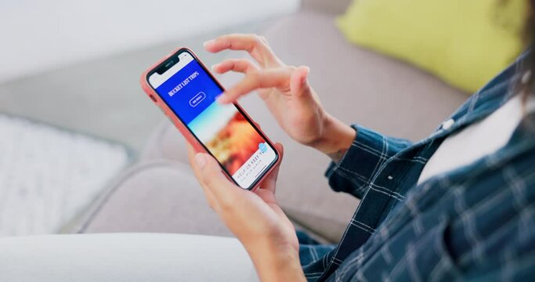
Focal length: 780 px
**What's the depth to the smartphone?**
0.690 meters

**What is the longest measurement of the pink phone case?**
0.139 meters

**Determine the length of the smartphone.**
0.139 meters

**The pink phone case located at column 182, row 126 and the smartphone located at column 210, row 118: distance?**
0.031 meters

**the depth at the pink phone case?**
0.670 meters

